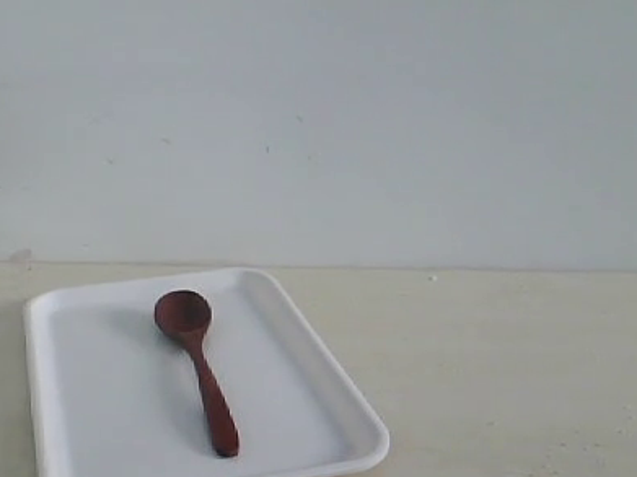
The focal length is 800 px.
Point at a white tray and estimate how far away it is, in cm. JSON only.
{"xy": [114, 399], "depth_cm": 50.5}
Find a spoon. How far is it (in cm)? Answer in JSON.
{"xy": [180, 313], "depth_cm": 57.2}
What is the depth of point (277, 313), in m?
0.60
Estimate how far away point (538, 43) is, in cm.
56.1
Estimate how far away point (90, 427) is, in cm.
48.1
